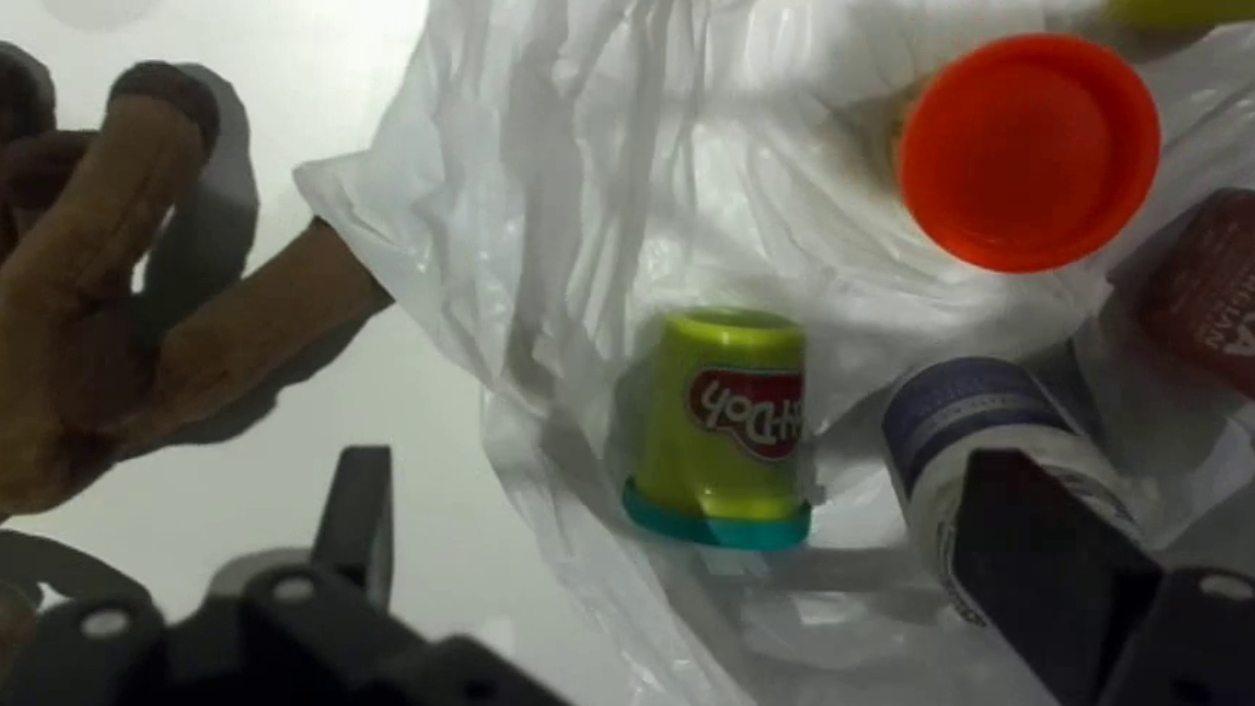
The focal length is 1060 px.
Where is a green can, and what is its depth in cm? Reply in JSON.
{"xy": [709, 493], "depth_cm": 27.1}
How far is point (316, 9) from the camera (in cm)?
30.1
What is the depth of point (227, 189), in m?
0.320
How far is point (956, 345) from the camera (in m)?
0.289
